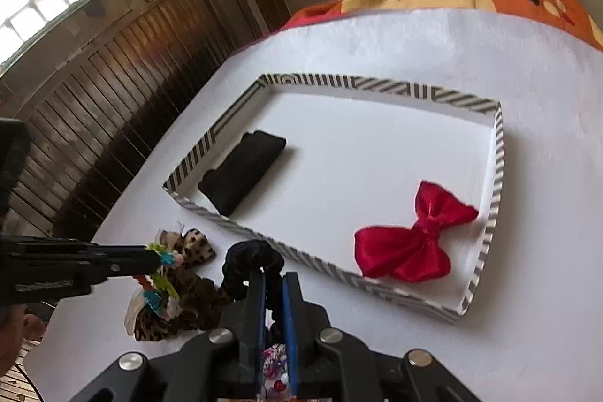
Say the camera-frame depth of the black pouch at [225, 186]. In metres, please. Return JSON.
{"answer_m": 0.292}
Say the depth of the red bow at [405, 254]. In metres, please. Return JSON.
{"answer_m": 0.189}
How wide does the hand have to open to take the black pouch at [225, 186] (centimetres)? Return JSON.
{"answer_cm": 4.3}
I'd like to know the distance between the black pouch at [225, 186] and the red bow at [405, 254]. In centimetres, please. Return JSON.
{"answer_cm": 18.4}
